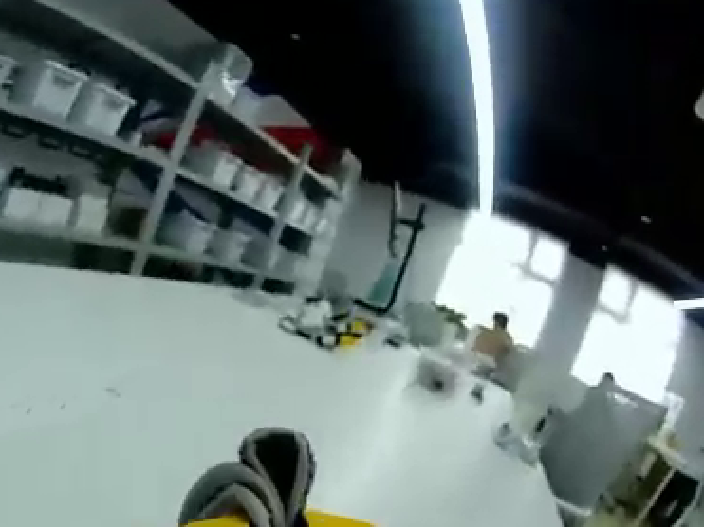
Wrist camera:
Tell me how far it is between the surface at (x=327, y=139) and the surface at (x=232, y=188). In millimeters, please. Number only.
2535
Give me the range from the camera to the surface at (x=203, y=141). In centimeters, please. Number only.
326.9
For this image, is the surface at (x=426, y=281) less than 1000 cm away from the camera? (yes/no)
yes
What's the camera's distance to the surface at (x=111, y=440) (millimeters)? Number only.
288
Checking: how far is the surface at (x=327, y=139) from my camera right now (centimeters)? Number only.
529.1
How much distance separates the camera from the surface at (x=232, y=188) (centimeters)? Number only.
308.5
